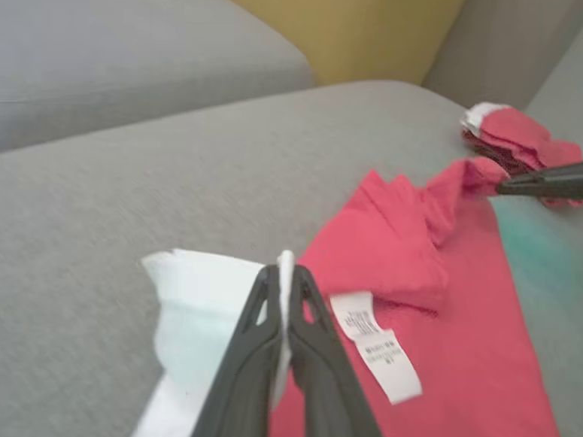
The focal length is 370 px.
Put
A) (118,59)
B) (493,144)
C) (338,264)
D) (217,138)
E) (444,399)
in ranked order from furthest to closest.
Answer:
(118,59) > (493,144) > (217,138) > (338,264) > (444,399)

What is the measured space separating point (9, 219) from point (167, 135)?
0.146m

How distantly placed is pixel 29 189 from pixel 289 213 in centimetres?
17.5

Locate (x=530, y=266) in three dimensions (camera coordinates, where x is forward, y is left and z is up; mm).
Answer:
(322, -211, -43)

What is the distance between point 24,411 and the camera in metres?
0.139

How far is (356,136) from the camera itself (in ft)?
1.325

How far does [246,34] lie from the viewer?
65.1 cm

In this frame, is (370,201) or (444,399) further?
(370,201)

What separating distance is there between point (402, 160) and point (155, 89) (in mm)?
328

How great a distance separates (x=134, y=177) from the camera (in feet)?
0.875

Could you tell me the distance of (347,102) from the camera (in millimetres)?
479

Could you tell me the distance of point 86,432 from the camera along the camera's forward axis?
0.139 meters

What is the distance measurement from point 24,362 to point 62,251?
68mm

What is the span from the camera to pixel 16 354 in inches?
6.07

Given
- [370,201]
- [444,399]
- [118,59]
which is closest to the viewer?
[444,399]

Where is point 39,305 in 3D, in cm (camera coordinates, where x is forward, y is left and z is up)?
(17.4, 12.5, -4.3)

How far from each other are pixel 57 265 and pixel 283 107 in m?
0.295

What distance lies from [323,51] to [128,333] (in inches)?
25.23

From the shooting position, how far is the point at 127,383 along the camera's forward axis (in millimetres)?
157

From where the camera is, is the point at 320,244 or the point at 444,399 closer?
the point at 444,399

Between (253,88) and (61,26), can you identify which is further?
(253,88)

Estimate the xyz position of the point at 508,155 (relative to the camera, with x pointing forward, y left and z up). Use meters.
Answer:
(0.398, -0.232, 0.067)

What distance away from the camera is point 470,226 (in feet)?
1.034
